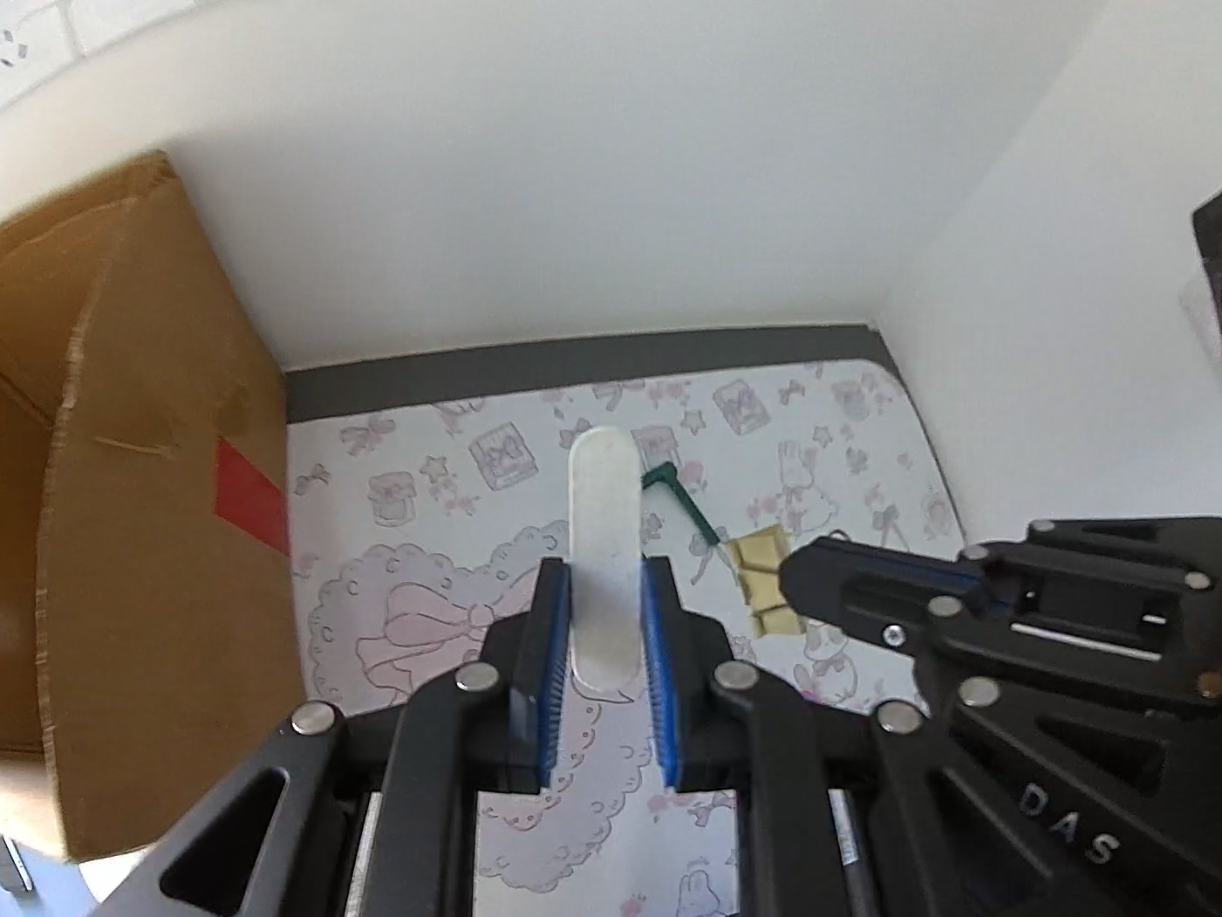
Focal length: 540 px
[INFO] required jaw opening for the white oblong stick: 1.5 centimeters
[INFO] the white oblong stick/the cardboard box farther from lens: the cardboard box
